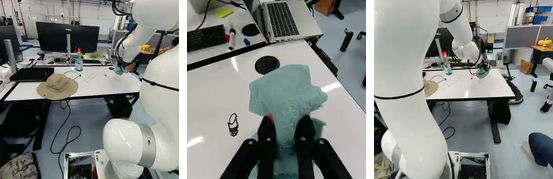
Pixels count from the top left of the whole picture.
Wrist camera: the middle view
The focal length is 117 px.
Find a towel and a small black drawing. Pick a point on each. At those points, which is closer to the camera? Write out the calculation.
Towel: at (283, 93), depth ≈ 13.7 cm
Small black drawing: at (233, 124), depth ≈ 32.1 cm
Compare the depths: 13.7 < 32.1
Closer: towel
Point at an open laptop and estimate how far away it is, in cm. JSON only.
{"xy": [283, 18], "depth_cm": 53.4}
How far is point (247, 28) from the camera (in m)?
0.522
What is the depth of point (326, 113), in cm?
33.2
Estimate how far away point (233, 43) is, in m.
0.477
